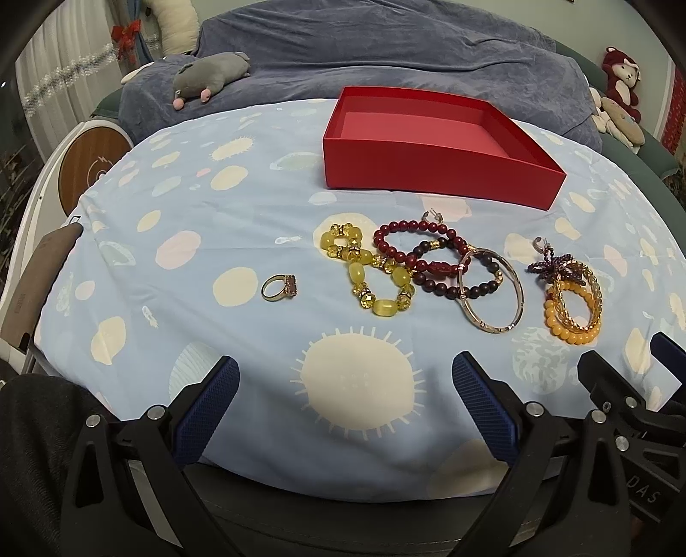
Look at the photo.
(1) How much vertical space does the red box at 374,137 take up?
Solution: It stands 1.9 inches high.
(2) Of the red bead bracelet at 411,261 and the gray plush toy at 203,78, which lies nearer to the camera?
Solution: The red bead bracelet is closer to the camera.
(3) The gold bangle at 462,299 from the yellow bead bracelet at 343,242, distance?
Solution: Best guess: 3.6 inches.
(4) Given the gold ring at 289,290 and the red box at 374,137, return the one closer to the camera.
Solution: The gold ring, by the look of it.
